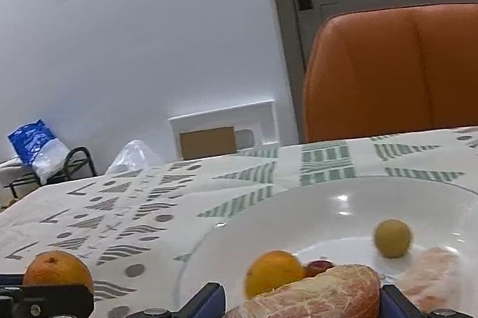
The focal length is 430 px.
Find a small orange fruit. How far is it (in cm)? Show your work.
Position in the image: (272, 270)
Edge pixels: (245, 280), (298, 260)
Apparent size = sqrt((298 - 245)**2 + (280 - 260)**2) = 57 px
Physical size ~ 3.2 cm
Depth = focal length * physical size / apparent size = 430 * 3.2 / 57 = 24.1 cm
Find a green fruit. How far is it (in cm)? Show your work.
Position in the image: (391, 236)
Edge pixels: (392, 219), (392, 258)
Apparent size = 258 - 219 = 39 px
Physical size ~ 2.6 cm
Depth = focal length * physical size / apparent size = 430 * 2.6 / 39 = 28.7 cm
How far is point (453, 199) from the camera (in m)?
0.288
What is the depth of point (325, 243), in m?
0.311
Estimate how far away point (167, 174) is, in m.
0.533
